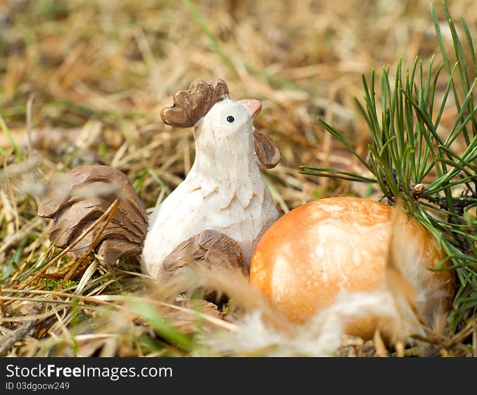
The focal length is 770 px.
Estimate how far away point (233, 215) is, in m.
0.214
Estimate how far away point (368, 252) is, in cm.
18.9
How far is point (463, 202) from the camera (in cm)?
21.5
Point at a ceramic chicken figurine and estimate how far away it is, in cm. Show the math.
Position in the image: (194, 204)
Edge pixels: (58, 245), (277, 147)
Span in pixels = sqrt((277 - 58)^2 + (245 - 147)^2) = 240 px
Actual span: about 6.7 cm
Distance from the camera = focal length * actual span / span in pixels = 770 * 6.7 / 240 = 21.5 cm
